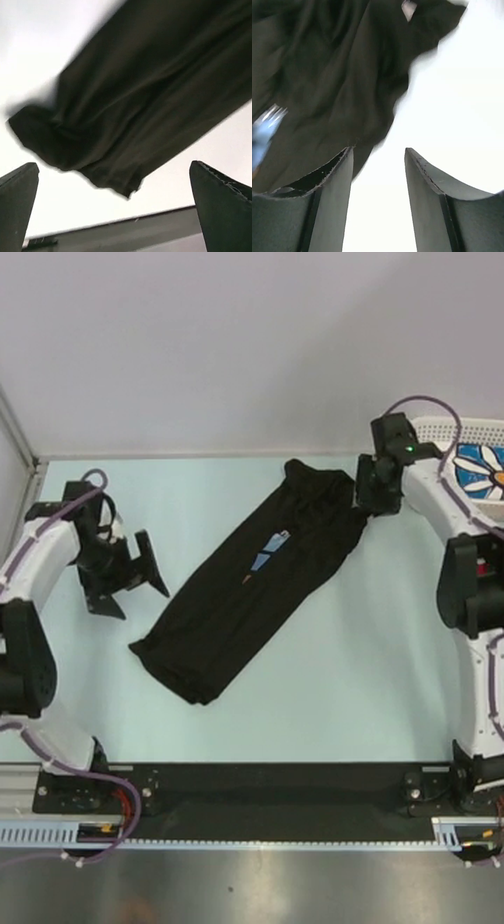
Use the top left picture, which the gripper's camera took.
* **the black t-shirt near (181, 73) separation from fingertips:** 13.3 cm
